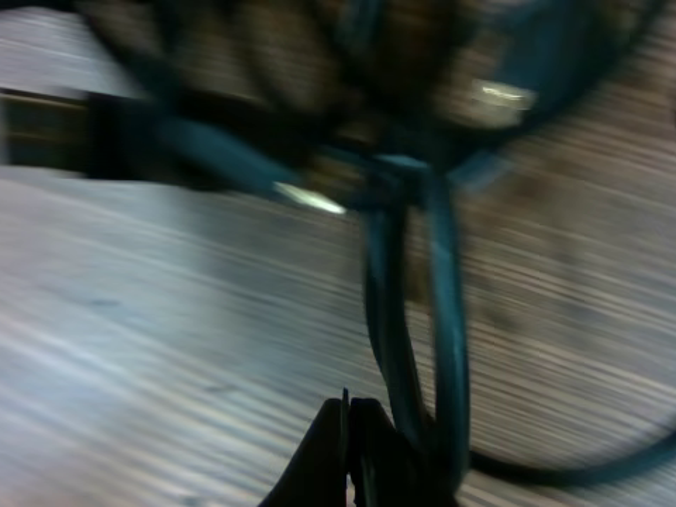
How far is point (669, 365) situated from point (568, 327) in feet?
0.097

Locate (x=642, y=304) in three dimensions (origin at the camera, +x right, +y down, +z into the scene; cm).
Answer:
(8.7, 1.5, 12.6)

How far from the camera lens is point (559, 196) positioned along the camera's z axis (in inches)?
5.01

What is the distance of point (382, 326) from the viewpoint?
14.1cm

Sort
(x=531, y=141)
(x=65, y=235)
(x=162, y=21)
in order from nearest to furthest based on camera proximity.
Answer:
(x=531, y=141) < (x=162, y=21) < (x=65, y=235)

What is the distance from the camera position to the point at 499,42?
0.412 feet

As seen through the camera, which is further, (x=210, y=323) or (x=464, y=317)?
(x=210, y=323)

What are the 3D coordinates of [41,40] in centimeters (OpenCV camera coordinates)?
(-10.3, -7.4, 16.2)

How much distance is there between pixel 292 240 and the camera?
0.149 metres

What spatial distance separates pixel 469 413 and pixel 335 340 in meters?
0.048

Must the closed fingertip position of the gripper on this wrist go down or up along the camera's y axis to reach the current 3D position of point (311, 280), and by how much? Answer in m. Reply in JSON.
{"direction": "up", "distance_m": 0.026}

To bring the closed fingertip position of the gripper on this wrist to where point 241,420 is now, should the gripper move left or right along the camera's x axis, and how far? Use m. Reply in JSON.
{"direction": "left", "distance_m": 0.037}

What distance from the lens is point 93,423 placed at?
17.9 centimetres

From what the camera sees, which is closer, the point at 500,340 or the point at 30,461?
the point at 500,340

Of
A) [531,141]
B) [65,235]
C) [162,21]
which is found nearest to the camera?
[531,141]

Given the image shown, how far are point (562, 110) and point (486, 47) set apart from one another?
0.028 metres

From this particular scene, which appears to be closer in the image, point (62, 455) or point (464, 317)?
point (464, 317)

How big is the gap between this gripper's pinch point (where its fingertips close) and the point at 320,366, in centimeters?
5.8

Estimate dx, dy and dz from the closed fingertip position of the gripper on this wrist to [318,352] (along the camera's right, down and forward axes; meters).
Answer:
(-0.009, -0.002, 0.057)

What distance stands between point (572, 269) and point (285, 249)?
8.8 centimetres

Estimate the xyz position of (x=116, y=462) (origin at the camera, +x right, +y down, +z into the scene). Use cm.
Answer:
(-8.6, 8.1, 17.9)

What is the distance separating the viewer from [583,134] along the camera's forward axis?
0.124 meters

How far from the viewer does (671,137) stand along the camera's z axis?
0.388 feet

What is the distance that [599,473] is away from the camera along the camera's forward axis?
134mm

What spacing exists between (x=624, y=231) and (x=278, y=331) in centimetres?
11.0

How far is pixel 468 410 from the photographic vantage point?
0.458 ft

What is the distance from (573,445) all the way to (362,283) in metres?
0.081
